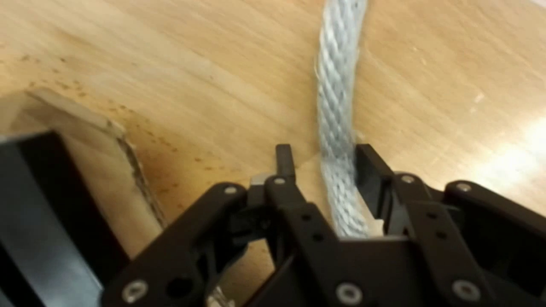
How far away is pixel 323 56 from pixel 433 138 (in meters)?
0.07

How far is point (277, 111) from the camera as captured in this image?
171 mm

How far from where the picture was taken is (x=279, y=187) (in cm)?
12.0

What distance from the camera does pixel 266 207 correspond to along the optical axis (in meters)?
0.12

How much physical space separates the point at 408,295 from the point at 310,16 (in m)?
0.13

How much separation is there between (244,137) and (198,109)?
3.0 centimetres

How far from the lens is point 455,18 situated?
0.503 ft

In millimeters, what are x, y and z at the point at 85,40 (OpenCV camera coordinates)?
(-103, -62, 172)

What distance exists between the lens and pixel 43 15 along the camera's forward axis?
0.17m

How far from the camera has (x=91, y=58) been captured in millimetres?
174

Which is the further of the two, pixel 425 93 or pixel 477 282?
pixel 425 93

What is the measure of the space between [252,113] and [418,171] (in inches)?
3.81

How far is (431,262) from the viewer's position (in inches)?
2.92

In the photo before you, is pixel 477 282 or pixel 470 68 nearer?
pixel 477 282

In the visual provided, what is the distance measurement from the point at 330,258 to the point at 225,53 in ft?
0.42

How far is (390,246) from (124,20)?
16.9cm

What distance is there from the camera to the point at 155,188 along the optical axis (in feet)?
0.61

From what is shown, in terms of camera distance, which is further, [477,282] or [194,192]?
[194,192]

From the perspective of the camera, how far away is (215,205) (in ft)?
0.36

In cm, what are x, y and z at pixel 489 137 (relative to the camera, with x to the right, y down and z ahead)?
(11.3, -0.9, 16.4)

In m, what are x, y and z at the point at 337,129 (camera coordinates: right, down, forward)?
(0.033, -0.013, 0.164)
